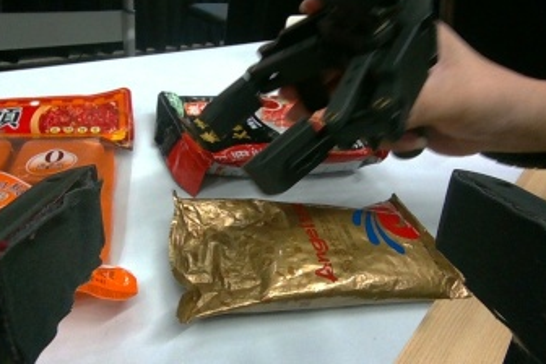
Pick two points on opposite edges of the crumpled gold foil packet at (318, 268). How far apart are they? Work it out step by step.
Physical size ≈ 6.7 cm
Edges: (313, 206), (322, 308)
Size in pixels = √((322 - 313)² + (308 - 206)²) = 102 px
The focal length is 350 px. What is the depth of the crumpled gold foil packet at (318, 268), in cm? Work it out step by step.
Distance = focal length · physical size / size in pixels = 350 · 6.7 / 102 = 23.0 cm
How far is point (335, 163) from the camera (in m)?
0.325
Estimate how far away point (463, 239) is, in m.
0.076
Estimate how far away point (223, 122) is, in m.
0.233
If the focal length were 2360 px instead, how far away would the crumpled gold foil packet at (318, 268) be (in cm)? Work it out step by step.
Distance = focal length · physical size / size in pixels = 2360 · 6.7 / 102 = 155.0 cm
